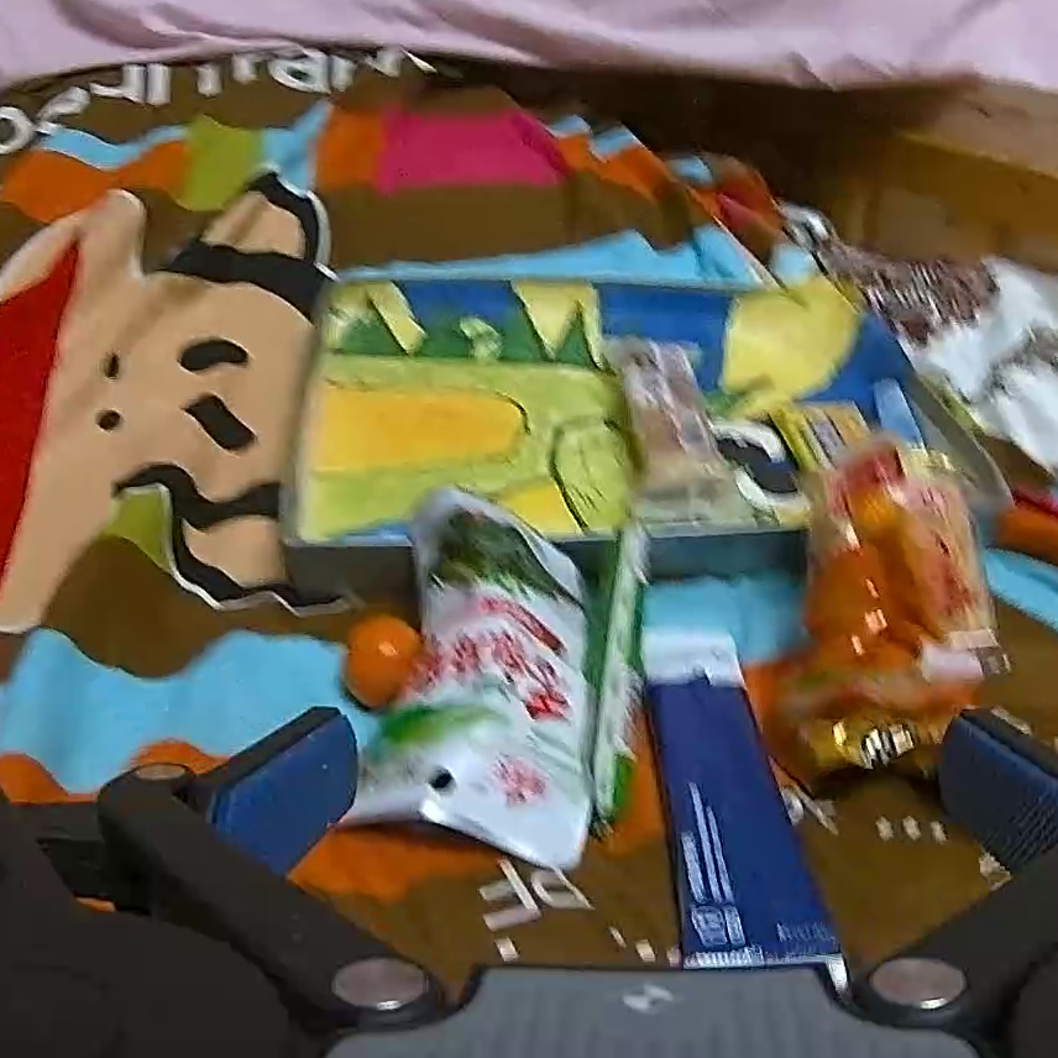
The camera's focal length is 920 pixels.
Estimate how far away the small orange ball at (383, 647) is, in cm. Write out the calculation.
Actual size ≈ 3.6 cm
Edge pixels: (365, 709), (393, 614)
Apparent size = √((393 − 365)² + (709 − 614)²) = 99 px
Depth = focal length × actual size / apparent size = 920 × 3.6 / 99 = 33.5 cm
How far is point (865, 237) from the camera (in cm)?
89.1
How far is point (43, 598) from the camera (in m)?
0.310
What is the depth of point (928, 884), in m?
0.255
